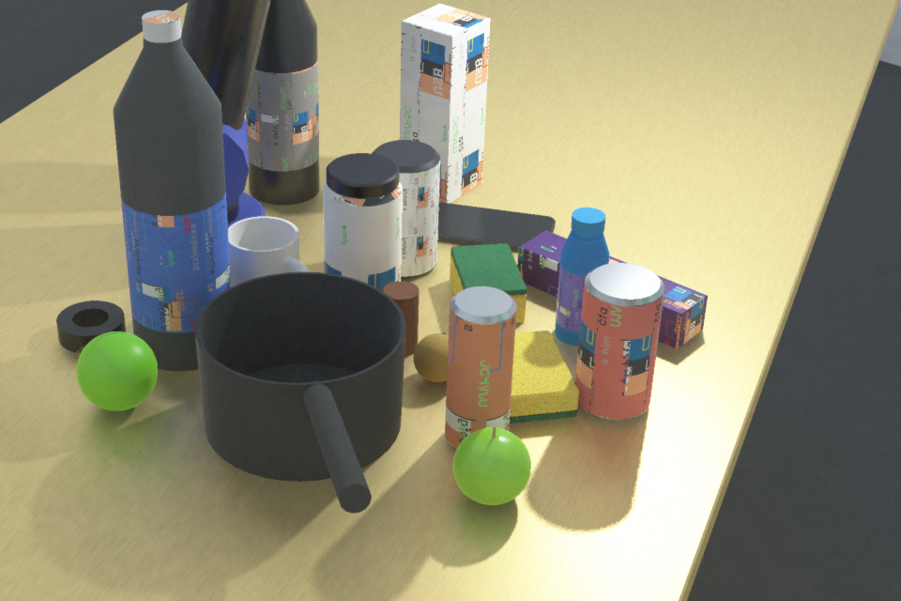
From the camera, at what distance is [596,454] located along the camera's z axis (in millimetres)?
1240

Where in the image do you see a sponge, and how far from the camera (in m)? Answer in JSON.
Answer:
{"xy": [541, 380], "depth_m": 1.280}

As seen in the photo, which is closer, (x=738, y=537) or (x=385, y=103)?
(x=385, y=103)

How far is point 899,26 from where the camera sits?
354.7 cm

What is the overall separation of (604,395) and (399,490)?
19.8 centimetres

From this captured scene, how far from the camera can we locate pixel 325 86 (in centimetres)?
186.0

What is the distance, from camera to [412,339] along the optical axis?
134.9cm

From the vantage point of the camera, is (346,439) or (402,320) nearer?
(346,439)

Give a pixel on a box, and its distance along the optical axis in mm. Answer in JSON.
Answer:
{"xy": [447, 92], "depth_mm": 1538}

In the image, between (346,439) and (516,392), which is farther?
(516,392)

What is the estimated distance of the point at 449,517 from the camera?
116.5cm

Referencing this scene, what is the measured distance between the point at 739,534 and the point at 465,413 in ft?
3.28

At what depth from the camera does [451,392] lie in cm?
121.2

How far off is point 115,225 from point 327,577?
58.0 cm

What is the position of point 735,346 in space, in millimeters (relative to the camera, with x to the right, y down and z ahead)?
(262, 43, 1386)

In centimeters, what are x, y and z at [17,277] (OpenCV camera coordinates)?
(-41.7, -2.2, 145.0)

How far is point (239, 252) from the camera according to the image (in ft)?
4.44

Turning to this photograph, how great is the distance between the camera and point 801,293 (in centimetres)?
266.8

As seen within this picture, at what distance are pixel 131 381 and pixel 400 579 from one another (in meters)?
0.29
